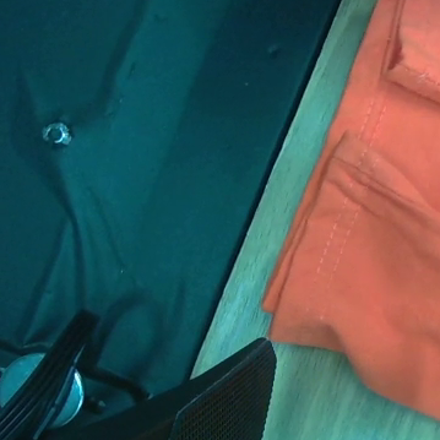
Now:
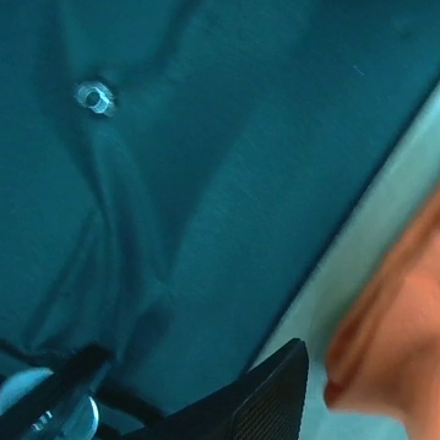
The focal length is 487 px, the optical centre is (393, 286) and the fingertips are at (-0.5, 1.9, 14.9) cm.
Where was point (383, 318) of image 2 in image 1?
[296, 254]
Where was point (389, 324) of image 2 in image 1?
[301, 258]
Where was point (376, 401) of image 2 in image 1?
[305, 328]
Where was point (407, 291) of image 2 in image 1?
[311, 230]
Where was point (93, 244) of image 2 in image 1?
[67, 247]
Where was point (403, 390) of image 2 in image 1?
[327, 312]
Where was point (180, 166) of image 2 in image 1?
[125, 173]
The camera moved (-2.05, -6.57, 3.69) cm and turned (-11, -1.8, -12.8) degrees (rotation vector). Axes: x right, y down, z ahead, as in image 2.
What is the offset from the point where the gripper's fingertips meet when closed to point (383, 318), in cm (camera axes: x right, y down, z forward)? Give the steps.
Match in image 1: (296, 254)
Lens distortion: small
With the camera's turn undone = (296, 254) rotated by (11, 1.8, 12.8) degrees = (329, 139)
Disparity in y = 139 - 318 = -179 px
Pixels from centre = 139 - 286 = -147 px
Depth = (focal length * move down - pixels from centre * move ahead) / disparity = (487 * (-6.57) - (-147) * 3.69) / (-179) = (-3199.59 - (-542.43)) / (-179) = -2657.16 / (-179) = 14.8 cm
Right of the camera = (x - centre x) * depth / focal length = (383 - 393) * 14.8 / 487 = -0.3 cm
Down from the camera = (y - centre y) * depth / focal length = (318 - 286) * 14.8 / 487 = 1.0 cm
Offset = (right, down, depth) - fingertips = (-0.3, 1.0, 14.8) - (-0.5, 1.9, 14.9) = (0.2, -0.9, -0.1) cm
Between the fingers? maybe
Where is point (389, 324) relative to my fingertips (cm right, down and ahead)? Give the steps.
Match in image 1: (301, 258)
Lens distortion: small
With the camera's turn undone = (301, 258) rotated by (11, 1.8, 12.8) degrees = (333, 144)
Disparity in y = 144 - 324 = -180 px
Pixels from centre = 144 - 286 = -142 px
Depth = (focal length * move down - pixels from centre * move ahead) / disparity = (487 * (-6.57) - (-142) * 3.69) / (-180) = (-3199.59 - (-523.98)) / (-180) = -2675.61 / (-180) = 14.9 cm
Right of the camera = (x - centre x) * depth / focal length = (389 - 393) * 14.9 / 487 = -0.1 cm
Down from the camera = (y - centre y) * depth / focal length = (324 - 286) * 14.9 / 487 = 1.2 cm
Offset = (right, down, depth) - fingertips = (-0.1, 1.2, 14.9) - (-0.5, 1.9, 14.9) = (0.4, -0.7, 0.0) cm
Between the fingers? maybe
